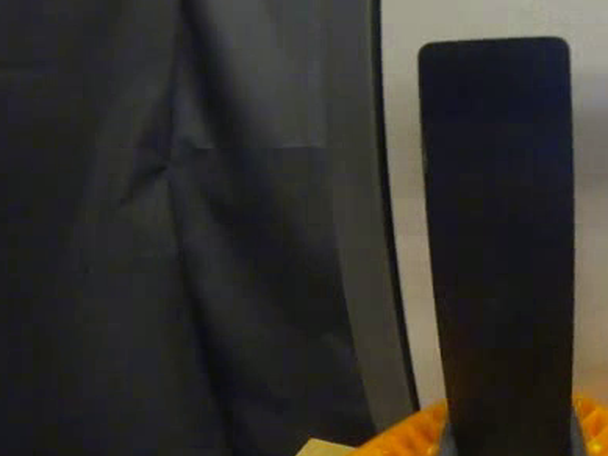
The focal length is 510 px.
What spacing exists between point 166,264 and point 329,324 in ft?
1.086

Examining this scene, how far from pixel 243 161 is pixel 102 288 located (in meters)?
0.371

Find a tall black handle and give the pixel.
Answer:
(497, 269)

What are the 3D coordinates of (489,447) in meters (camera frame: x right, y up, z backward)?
(0.039, -0.062, -0.108)

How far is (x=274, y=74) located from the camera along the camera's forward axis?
891mm

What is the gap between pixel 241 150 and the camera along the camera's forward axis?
92.1cm

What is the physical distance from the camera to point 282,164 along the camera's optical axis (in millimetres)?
891

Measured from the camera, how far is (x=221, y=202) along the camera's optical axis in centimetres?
95.0

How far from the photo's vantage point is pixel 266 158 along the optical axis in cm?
90.1

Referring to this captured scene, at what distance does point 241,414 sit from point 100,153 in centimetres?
60.0

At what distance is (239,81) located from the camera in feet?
2.982

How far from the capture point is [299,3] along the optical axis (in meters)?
0.887

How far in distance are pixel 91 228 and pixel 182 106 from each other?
312 mm

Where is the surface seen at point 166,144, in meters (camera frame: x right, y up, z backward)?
(-0.276, 0.170, -0.965)

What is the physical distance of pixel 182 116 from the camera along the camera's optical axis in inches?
37.99
